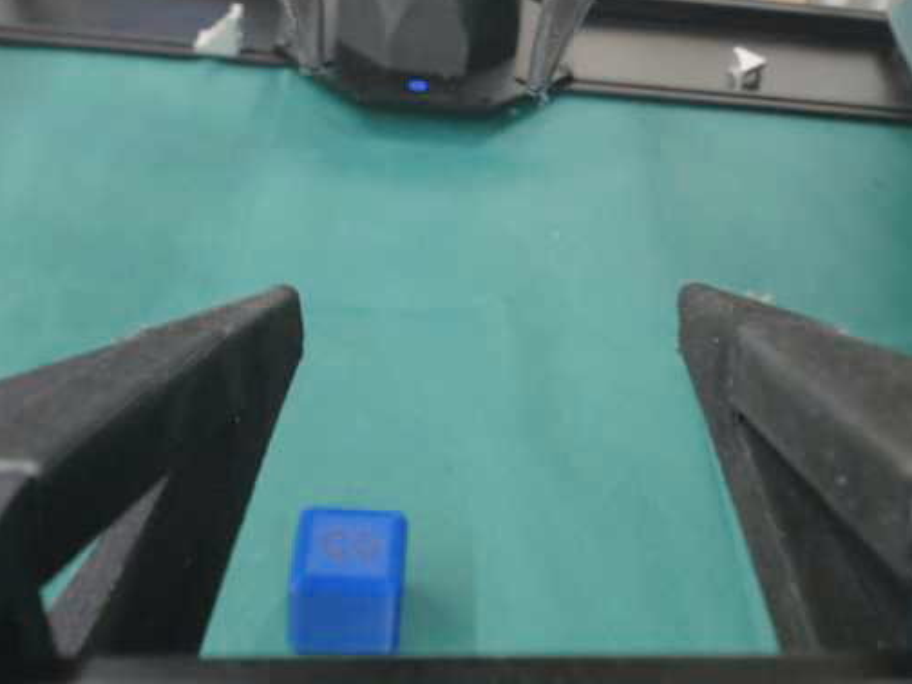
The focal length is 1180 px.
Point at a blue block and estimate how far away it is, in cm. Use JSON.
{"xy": [350, 578], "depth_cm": 40.0}
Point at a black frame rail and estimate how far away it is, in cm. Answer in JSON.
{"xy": [788, 69], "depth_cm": 82.9}
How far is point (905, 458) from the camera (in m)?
0.091
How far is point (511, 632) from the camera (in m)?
0.440
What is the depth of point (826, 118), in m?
0.794
